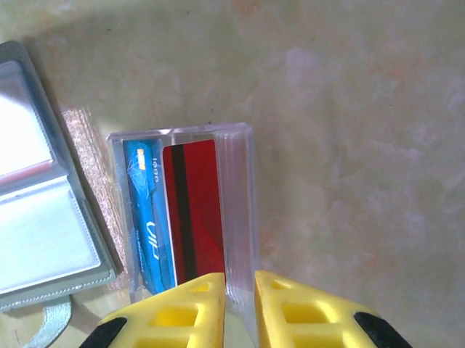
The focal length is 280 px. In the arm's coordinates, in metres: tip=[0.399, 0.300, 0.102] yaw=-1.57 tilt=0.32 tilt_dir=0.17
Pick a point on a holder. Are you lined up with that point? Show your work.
Holder: pixel (44, 232)
Going straight down, the gripper lands at: (246, 219)
Offset right in the image ~ -0.131 m
Offset up in the image ~ -0.008 m
Image right, in the arm's axes = (cos(yaw), sin(yaw)) = (cos(-1.57), sin(-1.57)) = (0.001, -1.000)
Image up, in the arm's axes = (-sin(yaw), cos(yaw)) = (1.000, 0.001)
Move = offset right * image right + offset up * image up = -0.131 * (0.001, -1.000) + (-0.008) * (1.000, 0.001) = (-0.008, 0.131) m
Target = tip + move = (0.399, 0.300) + (-0.008, 0.131) = (0.391, 0.431) m
Distance to move = sqrt((-0.008)**2 + 0.131**2) = 0.131 m
Lined up (within 0.02 m)? 0.131 >= 0.02, so no
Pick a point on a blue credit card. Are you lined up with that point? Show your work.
Blue credit card: pixel (149, 225)
Going straight down, the gripper lands at: (246, 219)
Offset right in the image ~ -0.050 m
Offset up in the image ~ 0.004 m
Image right, in the arm's axes = (cos(yaw), sin(yaw)) = (cos(-1.57), sin(-1.57)) = (0.001, -1.000)
Image up, in the arm's axes = (-sin(yaw), cos(yaw)) = (1.000, 0.001)
Move = offset right * image right + offset up * image up = -0.050 * (0.001, -1.000) + 0.004 * (1.000, 0.001) = (0.004, 0.050) m
Target = tip + move = (0.399, 0.300) + (0.004, 0.050) = (0.403, 0.350) m
Distance to move = sqrt(0.004**2 + 0.050**2) = 0.050 m
Lined up (within 0.02 m)? 0.050 >= 0.02, so no
